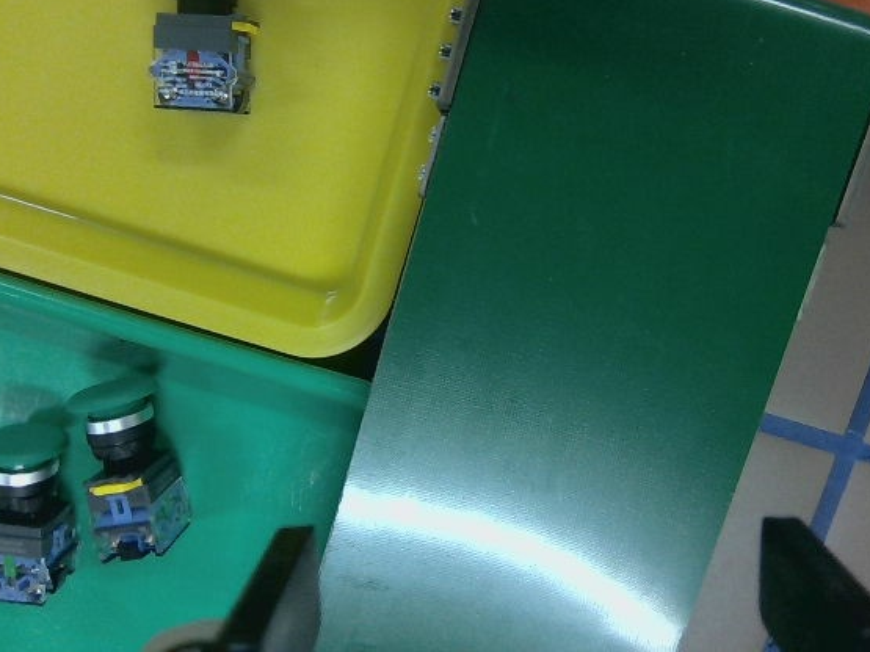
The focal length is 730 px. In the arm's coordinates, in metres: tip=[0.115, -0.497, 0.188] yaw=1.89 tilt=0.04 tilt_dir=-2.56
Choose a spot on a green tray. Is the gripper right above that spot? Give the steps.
Green tray: pixel (259, 423)
Spot straight below the gripper: (514, 400)
Offset right in the picture ~ -0.122 m
Offset up in the picture ~ -0.025 m
Picture right, in the arm's axes = (cos(yaw), sin(yaw)) = (cos(1.89), sin(1.89)) = (-0.314, 0.949)
Picture up, in the arm's axes = (-sin(yaw), cos(yaw)) = (-0.949, -0.314)
Move = offset right * picture right + offset up * picture up = -0.122 * (-0.314, 0.949) + (-0.025) * (-0.949, -0.314) = (0.062, -0.108) m
New position = tip + move = (0.115, -0.497) + (0.062, -0.108) = (0.177, -0.605) m
Distance to move = sqrt(0.062**2 + (-0.108)**2) = 0.125 m
Lined up (within 0.02 m)? 0.125 >= 0.02, so no
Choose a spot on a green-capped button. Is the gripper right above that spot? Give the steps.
Green-capped button: pixel (112, 400)
Spot straight below the gripper: (514, 400)
Offset right in the picture ~ -0.174 m
Offset up in the picture ~ -0.004 m
Picture right, in the arm's axes = (cos(yaw), sin(yaw)) = (cos(1.89), sin(1.89)) = (-0.314, 0.949)
Picture up, in the arm's axes = (-sin(yaw), cos(yaw)) = (-0.949, -0.314)
Move = offset right * picture right + offset up * picture up = -0.174 * (-0.314, 0.949) + (-0.004) * (-0.949, -0.314) = (0.058, -0.164) m
New position = tip + move = (0.115, -0.497) + (0.058, -0.164) = (0.173, -0.661) m
Distance to move = sqrt(0.058**2 + (-0.164)**2) = 0.174 m
Lined up (within 0.02 m)? 0.174 >= 0.02, so no
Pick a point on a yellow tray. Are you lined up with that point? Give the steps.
Yellow tray: pixel (259, 228)
Spot straight below the gripper: (514, 400)
Offset right in the picture ~ -0.116 m
Offset up in the picture ~ 0.070 m
Picture right, in the arm's axes = (cos(yaw), sin(yaw)) = (cos(1.89), sin(1.89)) = (-0.314, 0.949)
Picture up, in the arm's axes = (-sin(yaw), cos(yaw)) = (-0.949, -0.314)
Move = offset right * picture right + offset up * picture up = -0.116 * (-0.314, 0.949) + 0.070 * (-0.949, -0.314) = (-0.030, -0.132) m
New position = tip + move = (0.115, -0.497) + (-0.030, -0.132) = (0.085, -0.629) m
Distance to move = sqrt((-0.030)**2 + (-0.132)**2) = 0.135 m
Lined up (within 0.02 m)? 0.135 >= 0.02, so no
